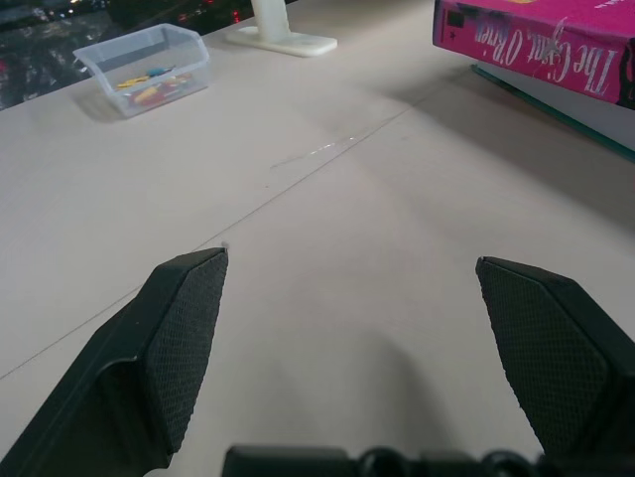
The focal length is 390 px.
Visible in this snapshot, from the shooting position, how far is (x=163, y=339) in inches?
2.51

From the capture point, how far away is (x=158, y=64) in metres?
0.427

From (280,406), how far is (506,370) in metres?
0.073

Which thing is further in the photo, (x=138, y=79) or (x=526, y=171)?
(x=138, y=79)

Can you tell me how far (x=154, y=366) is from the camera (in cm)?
6.1

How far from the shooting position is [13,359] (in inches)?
6.78

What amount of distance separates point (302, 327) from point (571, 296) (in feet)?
0.324

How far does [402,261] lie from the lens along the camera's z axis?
169 millimetres

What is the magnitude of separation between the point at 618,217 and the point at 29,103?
1.929 feet

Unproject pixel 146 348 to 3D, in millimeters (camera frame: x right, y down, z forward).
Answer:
(-26, 17, 59)

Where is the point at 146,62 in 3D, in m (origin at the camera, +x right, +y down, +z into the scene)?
(-0.185, -0.192, 0.418)

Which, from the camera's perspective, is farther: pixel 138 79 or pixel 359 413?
pixel 138 79

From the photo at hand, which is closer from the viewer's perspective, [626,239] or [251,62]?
[626,239]

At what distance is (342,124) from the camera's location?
0.898 feet

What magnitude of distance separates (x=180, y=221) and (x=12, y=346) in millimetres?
98

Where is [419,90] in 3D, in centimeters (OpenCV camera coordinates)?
(7.6, -11.1, 29.1)

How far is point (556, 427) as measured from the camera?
69mm

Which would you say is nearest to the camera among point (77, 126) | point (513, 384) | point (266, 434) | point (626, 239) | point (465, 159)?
point (513, 384)

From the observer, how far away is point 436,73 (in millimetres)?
309

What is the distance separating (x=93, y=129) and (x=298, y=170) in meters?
0.238

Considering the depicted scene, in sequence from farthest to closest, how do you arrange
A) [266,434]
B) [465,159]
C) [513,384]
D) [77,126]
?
[77,126]
[465,159]
[266,434]
[513,384]

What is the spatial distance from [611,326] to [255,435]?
100 mm

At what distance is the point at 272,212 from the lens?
0.707ft
